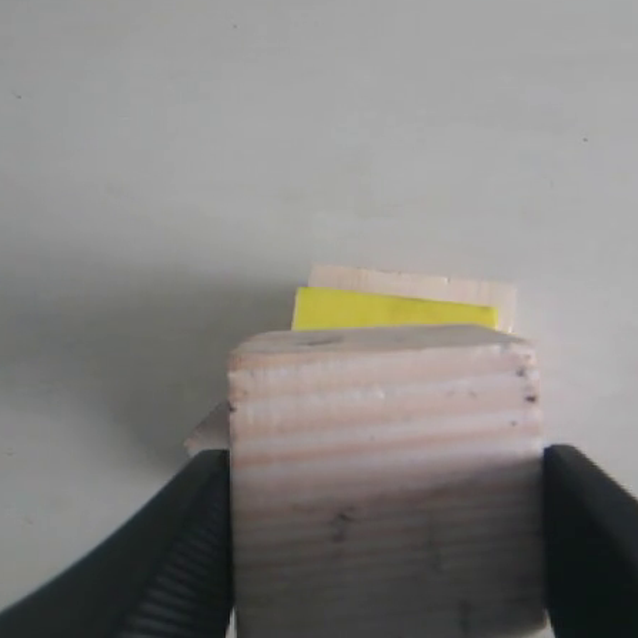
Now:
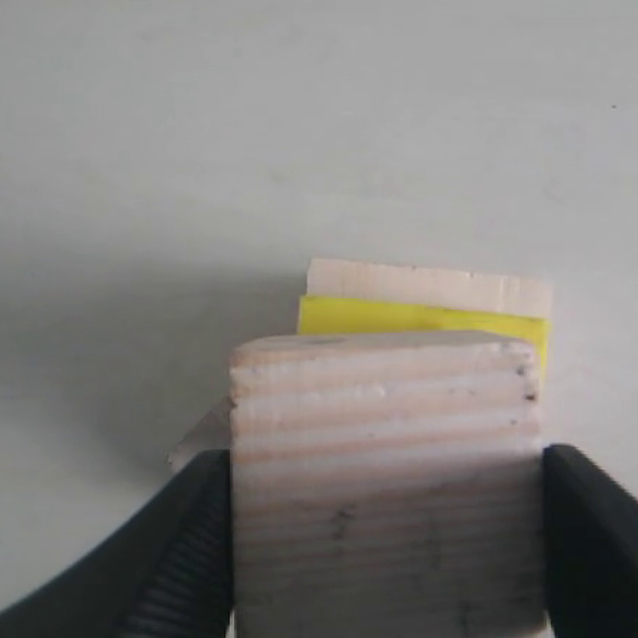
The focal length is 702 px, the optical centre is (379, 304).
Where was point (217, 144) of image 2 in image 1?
[234, 167]
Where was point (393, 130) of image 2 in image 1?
[389, 157]
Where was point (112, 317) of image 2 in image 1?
[136, 318]
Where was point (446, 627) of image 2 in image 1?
on the gripper
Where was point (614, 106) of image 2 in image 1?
[584, 139]
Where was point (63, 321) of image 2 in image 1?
[93, 321]
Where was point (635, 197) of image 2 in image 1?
[602, 219]
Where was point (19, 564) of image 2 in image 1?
[45, 539]
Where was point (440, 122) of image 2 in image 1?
[430, 150]
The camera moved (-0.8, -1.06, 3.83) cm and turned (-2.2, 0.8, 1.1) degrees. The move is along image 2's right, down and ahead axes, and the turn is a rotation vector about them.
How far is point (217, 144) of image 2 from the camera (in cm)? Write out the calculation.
In image 1: (234, 167)
Lens distortion: small
With the camera's turn undone = (234, 167) rotated by (2.2, -0.8, -1.1) degrees = (220, 141)
Shift in x = 220 − 217 = 3 px, too small to triangulate
Depth by eye ≈ 32.6 cm
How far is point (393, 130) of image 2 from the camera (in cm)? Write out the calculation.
In image 1: (389, 157)
Lens distortion: small
With the camera's turn undone = (389, 157) rotated by (2.2, -0.8, -1.1) degrees = (376, 129)
Shift in x = 376 − 393 = -17 px
Pixels from centre = 376 − 379 = -3 px
Depth = (focal length × move right − pixels from centre × move ahead) / shift = (702 × (-0.8) − (-3) × 3.83) / (-17) = (-561.6 − (-11.49)) / (-17) = -550.11 / (-17) = 32.4 cm
